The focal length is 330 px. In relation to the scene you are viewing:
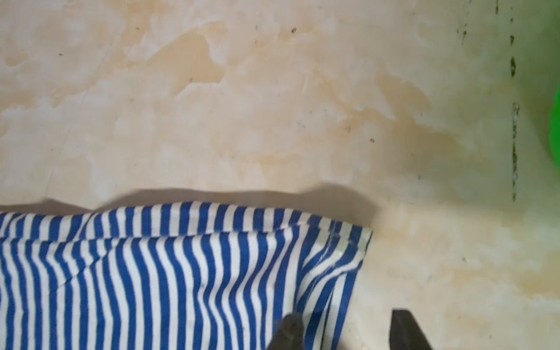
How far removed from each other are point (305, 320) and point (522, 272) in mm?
104

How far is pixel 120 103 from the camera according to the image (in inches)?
7.64

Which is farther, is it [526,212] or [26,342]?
[26,342]

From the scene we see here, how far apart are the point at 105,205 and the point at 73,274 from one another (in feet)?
0.129

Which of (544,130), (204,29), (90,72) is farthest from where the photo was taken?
(90,72)

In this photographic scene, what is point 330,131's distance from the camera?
0.158m

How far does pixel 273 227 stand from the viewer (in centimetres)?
16.8

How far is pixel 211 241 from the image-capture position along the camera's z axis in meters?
0.178

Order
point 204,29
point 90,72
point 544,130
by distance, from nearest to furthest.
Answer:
1. point 544,130
2. point 204,29
3. point 90,72

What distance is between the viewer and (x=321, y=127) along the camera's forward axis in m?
0.159

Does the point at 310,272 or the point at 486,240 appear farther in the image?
the point at 310,272

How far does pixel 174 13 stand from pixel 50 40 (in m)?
0.075

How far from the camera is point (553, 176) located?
0.411 ft

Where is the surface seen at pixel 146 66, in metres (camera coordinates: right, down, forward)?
(-0.069, -0.055, 0.188)

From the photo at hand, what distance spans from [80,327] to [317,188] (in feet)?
0.490

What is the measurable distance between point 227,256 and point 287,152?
0.189 ft

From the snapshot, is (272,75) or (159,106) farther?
(159,106)

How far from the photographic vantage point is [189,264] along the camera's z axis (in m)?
0.183

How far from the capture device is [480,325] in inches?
5.47

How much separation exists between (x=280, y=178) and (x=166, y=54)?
0.286 feet

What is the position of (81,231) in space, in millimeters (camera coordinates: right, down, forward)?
(-103, 27, 203)

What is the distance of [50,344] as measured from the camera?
8.38 inches

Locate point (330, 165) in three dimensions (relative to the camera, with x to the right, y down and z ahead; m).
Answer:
(0.026, -0.004, 0.158)
